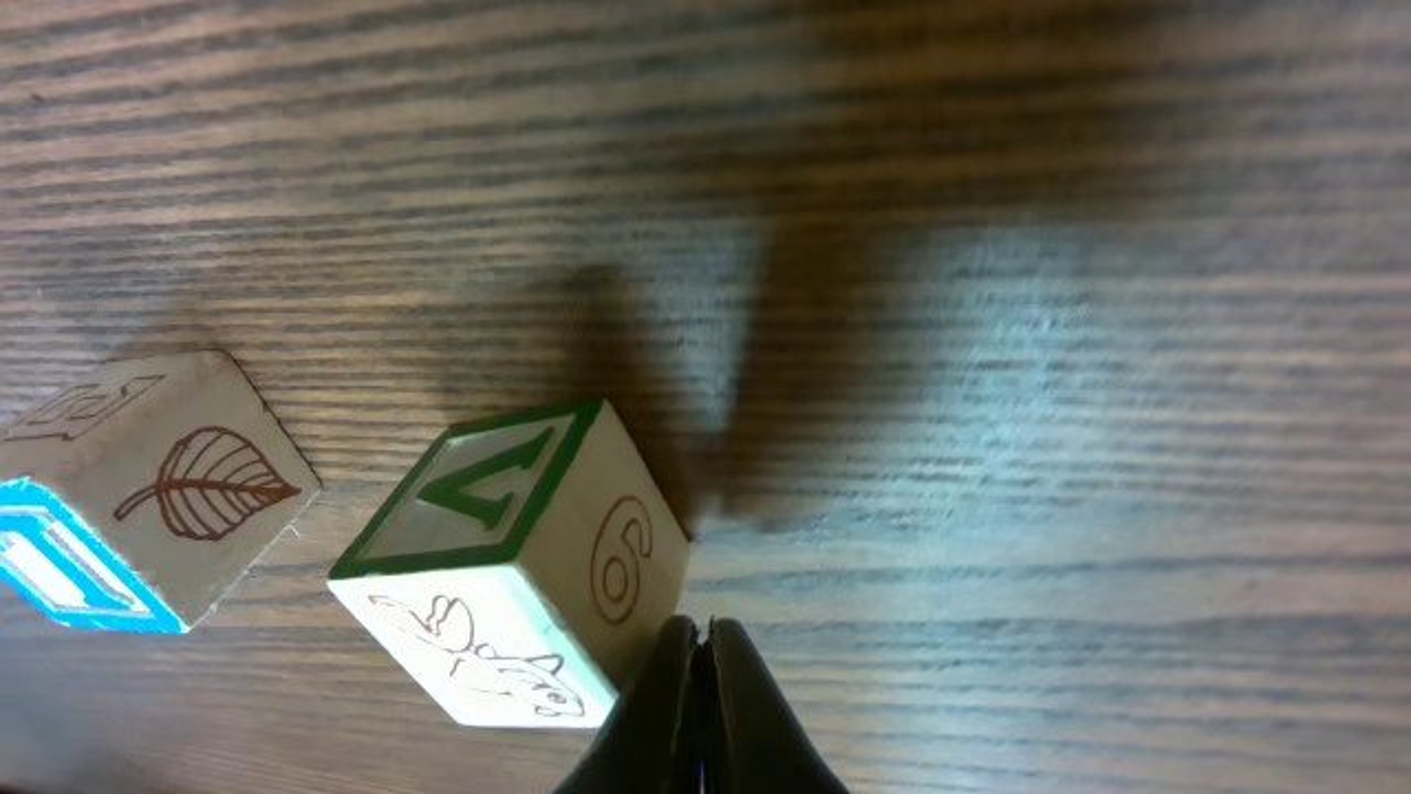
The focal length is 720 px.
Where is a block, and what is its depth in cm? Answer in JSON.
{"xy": [159, 481], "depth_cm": 10.0}
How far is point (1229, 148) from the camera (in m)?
0.063
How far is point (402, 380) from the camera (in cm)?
10.5
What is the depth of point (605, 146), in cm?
7.7
